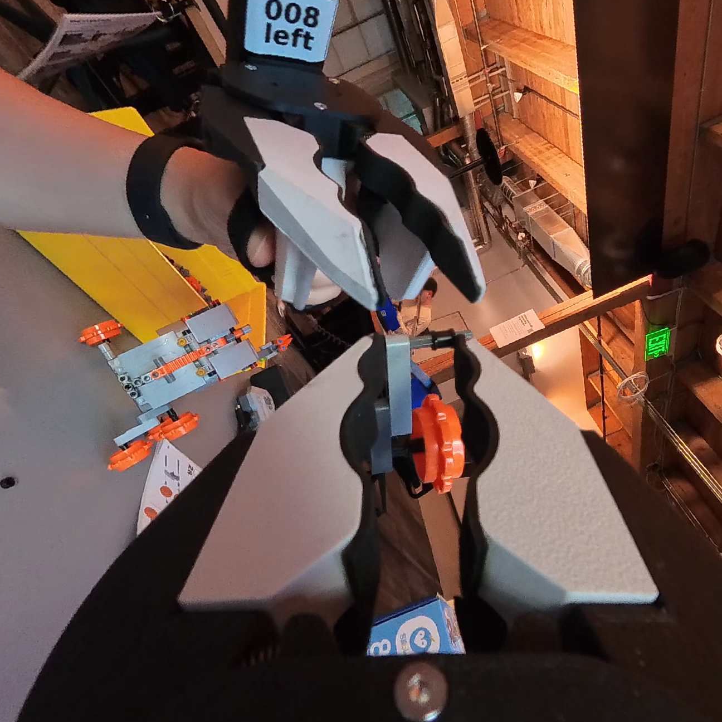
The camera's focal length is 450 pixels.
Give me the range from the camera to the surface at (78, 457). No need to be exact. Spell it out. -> Seventeen inches
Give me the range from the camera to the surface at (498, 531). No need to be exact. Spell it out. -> Three inches
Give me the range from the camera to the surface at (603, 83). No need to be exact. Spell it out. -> One hundred seven inches
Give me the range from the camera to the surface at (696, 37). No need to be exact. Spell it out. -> Ninety-six inches
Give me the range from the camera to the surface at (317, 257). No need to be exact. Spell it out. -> Six inches
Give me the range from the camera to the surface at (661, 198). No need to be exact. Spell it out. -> One hundred twenty-two inches
